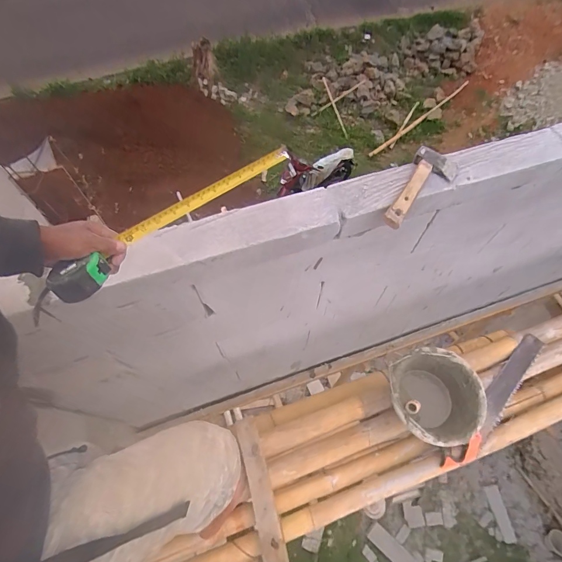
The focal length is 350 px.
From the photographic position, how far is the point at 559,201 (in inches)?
41.73

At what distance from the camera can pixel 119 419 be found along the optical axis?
131.0 cm

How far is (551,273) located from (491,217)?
1.203 meters

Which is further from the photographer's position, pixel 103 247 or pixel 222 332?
pixel 222 332

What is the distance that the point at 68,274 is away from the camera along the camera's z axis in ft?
1.550

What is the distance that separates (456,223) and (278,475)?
0.852m

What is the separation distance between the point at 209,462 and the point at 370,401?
0.628 m

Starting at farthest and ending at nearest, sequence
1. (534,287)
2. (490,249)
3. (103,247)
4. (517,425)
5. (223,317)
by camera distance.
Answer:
(534,287) > (490,249) > (517,425) > (223,317) > (103,247)

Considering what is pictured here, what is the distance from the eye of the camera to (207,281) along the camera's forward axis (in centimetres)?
78.1

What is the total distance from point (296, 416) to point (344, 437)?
0.555 ft

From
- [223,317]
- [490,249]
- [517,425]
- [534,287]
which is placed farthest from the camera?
[534,287]

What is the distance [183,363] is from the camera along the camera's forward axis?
3.707 ft

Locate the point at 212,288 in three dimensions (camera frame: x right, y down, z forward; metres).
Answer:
(-0.156, 0.018, 0.815)

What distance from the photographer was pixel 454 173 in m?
0.783

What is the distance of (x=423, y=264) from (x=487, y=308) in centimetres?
109.5

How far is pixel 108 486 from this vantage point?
1.506 feet

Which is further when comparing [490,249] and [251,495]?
[490,249]

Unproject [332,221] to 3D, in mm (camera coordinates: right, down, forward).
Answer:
(107, -124, 735)

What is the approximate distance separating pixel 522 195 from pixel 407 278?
406 mm

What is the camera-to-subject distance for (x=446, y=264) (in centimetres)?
121.8

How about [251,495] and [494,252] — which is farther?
[494,252]

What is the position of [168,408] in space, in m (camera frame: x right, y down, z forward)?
(-0.430, 0.489, 1.359)

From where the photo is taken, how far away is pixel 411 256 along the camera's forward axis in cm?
105.4
